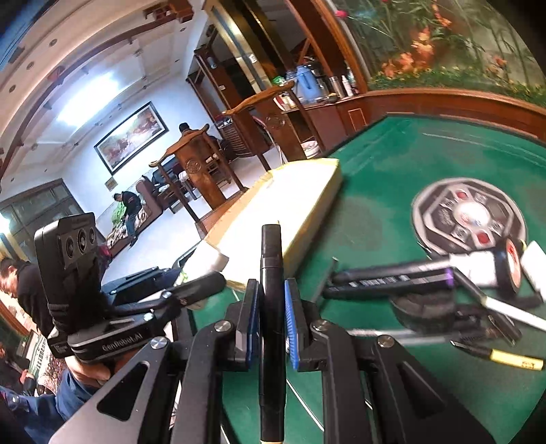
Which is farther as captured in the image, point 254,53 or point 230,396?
point 254,53

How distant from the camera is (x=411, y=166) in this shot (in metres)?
0.333

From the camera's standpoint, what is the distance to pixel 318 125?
1637 mm

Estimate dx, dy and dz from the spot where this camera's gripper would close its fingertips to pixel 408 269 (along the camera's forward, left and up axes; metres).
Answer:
(0.022, -0.118, 0.001)

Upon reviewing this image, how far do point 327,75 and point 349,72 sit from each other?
0.195 metres

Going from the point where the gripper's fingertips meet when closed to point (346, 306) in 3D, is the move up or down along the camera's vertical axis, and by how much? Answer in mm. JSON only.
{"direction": "down", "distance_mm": 48}

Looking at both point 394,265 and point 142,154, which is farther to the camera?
point 142,154

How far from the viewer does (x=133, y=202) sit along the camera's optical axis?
383.8cm

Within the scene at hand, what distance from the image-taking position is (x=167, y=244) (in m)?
2.734

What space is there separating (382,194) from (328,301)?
0.697 ft

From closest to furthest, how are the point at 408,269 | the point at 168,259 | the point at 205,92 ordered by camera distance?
the point at 408,269, the point at 168,259, the point at 205,92

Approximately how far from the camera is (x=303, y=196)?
40.6 cm

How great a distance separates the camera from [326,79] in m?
1.383

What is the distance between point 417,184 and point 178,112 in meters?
5.272

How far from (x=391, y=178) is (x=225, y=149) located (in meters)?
4.308

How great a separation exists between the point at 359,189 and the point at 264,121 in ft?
3.026

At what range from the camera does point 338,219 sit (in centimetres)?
32.4

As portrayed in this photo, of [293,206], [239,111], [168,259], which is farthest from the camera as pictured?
[168,259]

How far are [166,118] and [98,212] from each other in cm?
283.6

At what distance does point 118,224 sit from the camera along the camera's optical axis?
12.511 feet

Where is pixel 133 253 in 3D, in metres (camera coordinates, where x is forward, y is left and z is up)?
(3.197, 2.505, -0.453)

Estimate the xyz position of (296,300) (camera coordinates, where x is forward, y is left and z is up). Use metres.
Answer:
(0.097, -0.012, -0.034)

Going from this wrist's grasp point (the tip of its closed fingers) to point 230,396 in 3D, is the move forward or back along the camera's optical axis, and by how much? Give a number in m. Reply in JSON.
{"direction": "forward", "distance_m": 0.042}

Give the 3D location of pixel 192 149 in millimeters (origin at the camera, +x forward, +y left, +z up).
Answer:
(1221, 514, 516)

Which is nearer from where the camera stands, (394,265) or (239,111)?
(394,265)

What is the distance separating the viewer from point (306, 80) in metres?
1.434

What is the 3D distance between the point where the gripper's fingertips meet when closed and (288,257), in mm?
129
